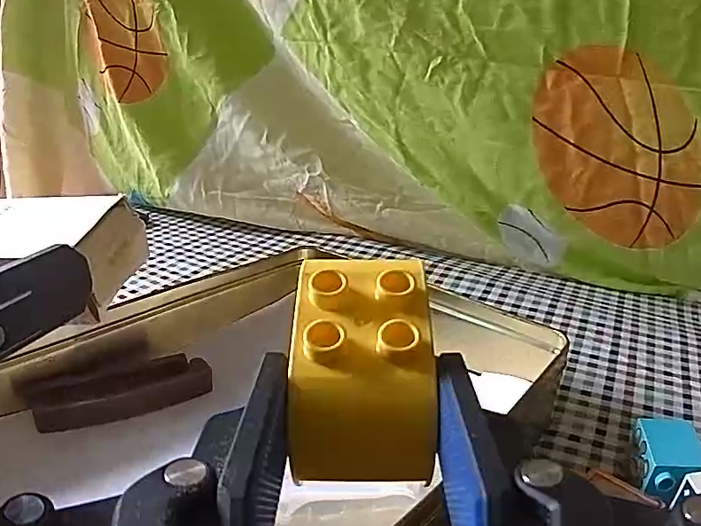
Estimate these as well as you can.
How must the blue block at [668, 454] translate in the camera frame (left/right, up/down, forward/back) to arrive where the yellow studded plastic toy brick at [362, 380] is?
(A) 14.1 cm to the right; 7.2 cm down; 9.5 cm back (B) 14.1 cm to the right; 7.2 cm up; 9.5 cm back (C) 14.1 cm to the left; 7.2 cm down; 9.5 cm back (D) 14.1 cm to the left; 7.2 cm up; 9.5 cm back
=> D
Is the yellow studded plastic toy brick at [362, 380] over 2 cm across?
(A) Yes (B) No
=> A
